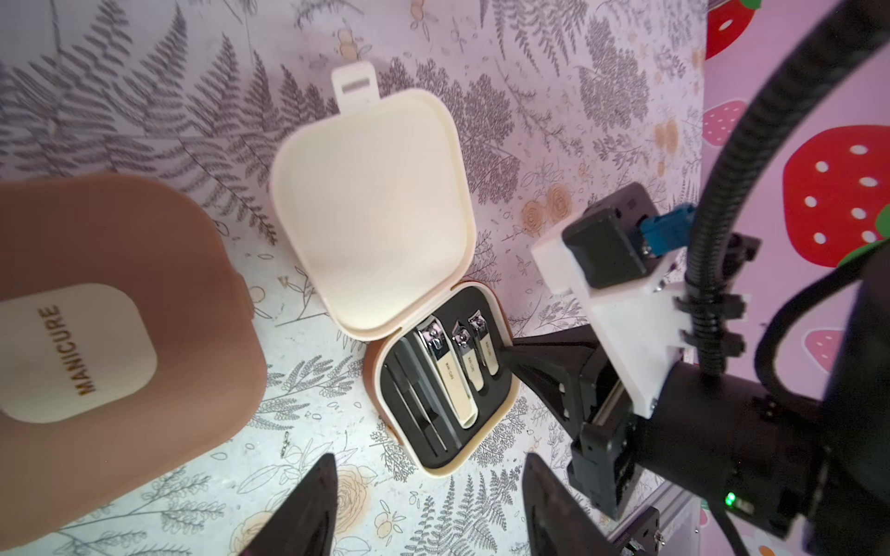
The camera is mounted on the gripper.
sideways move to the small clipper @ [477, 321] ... right: 1.2 in
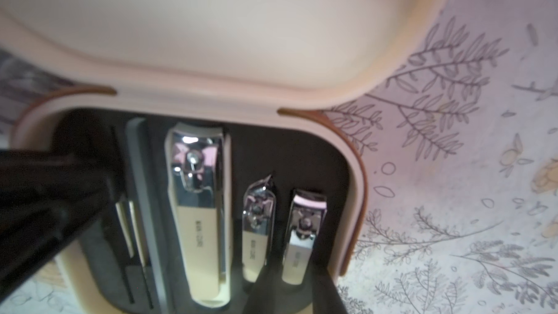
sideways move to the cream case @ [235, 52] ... left: 0.7 in
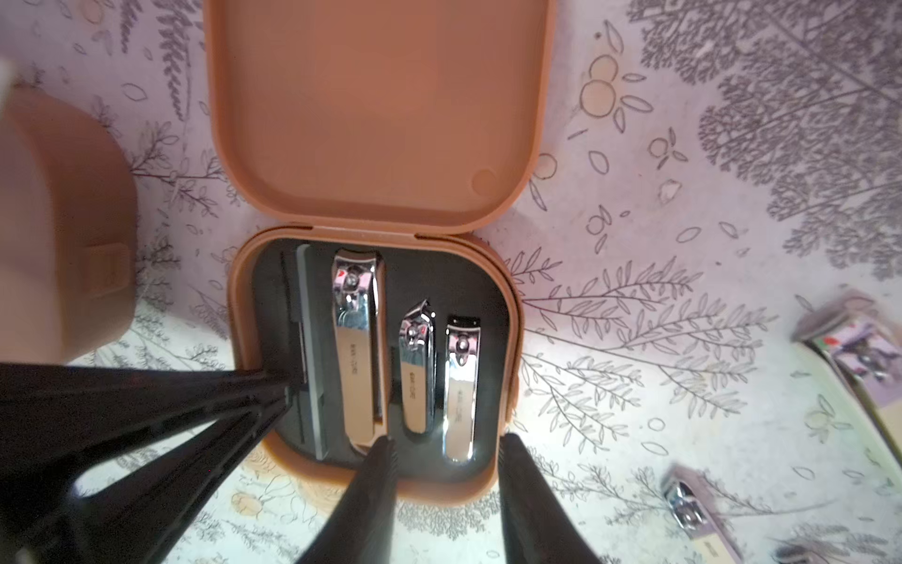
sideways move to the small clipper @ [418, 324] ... left: 0.4 in
